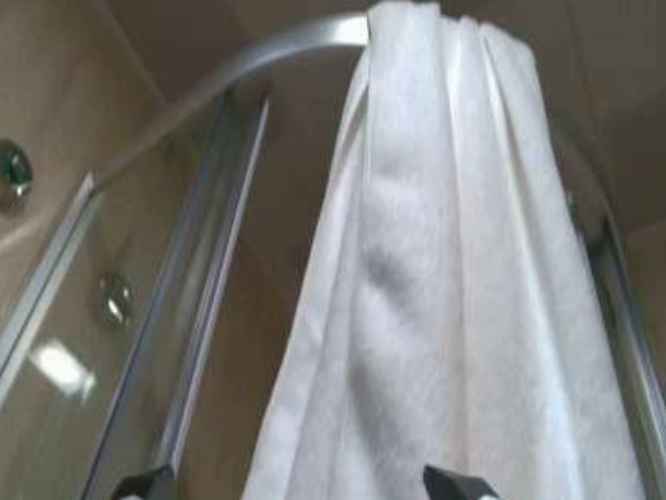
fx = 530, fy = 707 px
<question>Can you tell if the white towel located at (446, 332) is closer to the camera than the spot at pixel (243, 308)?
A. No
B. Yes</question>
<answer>B. Yes</answer>
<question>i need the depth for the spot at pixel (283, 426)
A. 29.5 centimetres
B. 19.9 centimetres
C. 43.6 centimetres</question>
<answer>C. 43.6 centimetres</answer>
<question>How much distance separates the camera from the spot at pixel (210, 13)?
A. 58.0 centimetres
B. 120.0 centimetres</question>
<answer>B. 120.0 centimetres</answer>
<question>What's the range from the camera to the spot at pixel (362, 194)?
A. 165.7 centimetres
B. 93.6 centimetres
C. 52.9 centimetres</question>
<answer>C. 52.9 centimetres</answer>
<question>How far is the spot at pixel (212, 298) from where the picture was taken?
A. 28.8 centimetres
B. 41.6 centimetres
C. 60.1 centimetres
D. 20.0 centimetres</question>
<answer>C. 60.1 centimetres</answer>
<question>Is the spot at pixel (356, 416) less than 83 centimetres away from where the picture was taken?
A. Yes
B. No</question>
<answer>A. Yes</answer>
